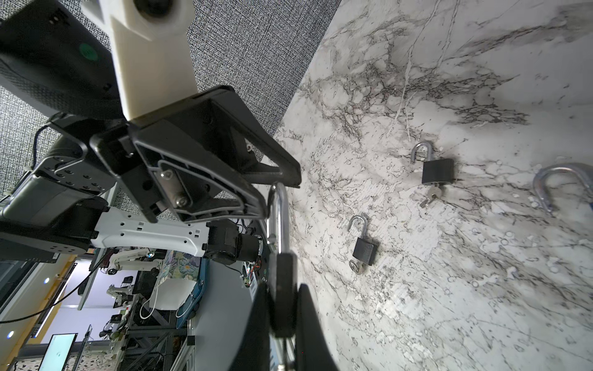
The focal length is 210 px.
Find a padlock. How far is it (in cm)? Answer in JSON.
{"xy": [437, 170], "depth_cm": 25.3}
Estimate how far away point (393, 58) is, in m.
0.381
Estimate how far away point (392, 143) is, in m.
0.329
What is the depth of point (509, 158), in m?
0.213
